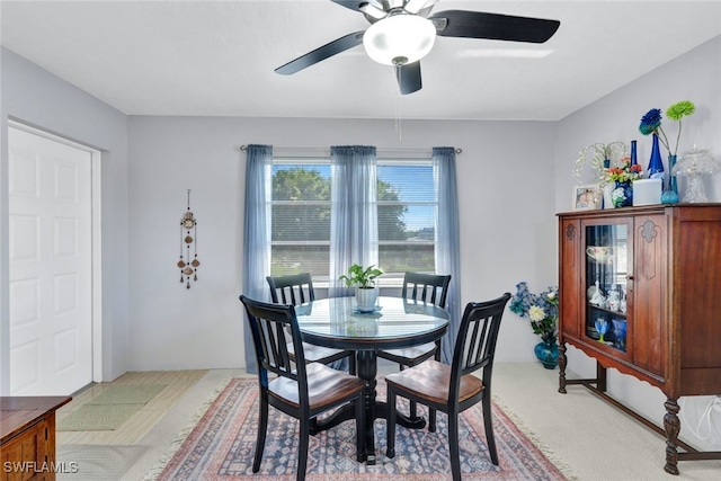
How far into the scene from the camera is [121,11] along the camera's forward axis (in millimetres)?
1862

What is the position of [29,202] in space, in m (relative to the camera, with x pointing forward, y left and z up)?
(2.59, 2.45, 0.28)

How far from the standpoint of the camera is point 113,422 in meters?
2.54

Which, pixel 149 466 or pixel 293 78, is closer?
pixel 149 466

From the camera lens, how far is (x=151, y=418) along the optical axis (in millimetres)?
2613

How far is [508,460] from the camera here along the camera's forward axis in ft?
6.94

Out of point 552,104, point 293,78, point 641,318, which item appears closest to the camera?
point 641,318

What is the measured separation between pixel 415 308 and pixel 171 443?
1875mm

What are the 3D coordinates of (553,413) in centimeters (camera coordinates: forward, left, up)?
(267, -147, -132)

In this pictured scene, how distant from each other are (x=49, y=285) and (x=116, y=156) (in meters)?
1.29

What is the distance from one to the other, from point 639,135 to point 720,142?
2.05ft

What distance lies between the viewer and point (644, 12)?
6.12ft

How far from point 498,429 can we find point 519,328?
1493 millimetres

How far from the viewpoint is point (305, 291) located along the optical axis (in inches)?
139

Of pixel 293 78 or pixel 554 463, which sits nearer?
pixel 554 463

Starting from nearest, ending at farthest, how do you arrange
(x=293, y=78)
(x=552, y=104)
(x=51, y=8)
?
(x=51, y=8) → (x=293, y=78) → (x=552, y=104)

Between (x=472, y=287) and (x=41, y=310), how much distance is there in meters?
3.77

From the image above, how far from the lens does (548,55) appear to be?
2.31 m

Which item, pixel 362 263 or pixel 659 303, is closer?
pixel 659 303

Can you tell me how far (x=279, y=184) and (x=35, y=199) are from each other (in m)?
1.90

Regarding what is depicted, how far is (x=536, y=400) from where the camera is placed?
9.44 feet

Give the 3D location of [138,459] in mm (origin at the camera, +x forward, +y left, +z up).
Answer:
(2146, 1367, -1342)

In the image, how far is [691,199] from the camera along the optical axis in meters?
2.12
